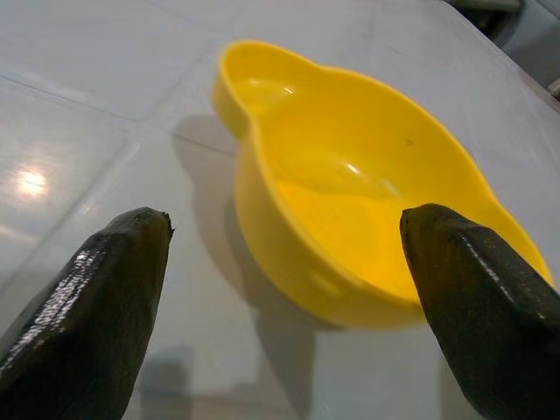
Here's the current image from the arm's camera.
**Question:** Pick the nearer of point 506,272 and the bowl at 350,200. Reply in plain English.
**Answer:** The nearer one is point 506,272.

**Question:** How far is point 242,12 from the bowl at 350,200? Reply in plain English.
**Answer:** Straight line: 0.160 meters.

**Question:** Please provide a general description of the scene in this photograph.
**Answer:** A yellow bowl with a rounded projection at its rim rests on a pale, glossy surface marked with lines resembling tile joints. Two dark gripper fingers extend into view from the lower left and lower right. A light reflects off the surface at the left, and indistinct objects appear in the upper right corner.

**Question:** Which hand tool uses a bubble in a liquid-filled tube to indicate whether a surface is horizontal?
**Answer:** A spirit level

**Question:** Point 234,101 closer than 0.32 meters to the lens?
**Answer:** Yes

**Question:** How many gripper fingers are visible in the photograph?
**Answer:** Two

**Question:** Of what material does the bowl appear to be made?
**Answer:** Plastic

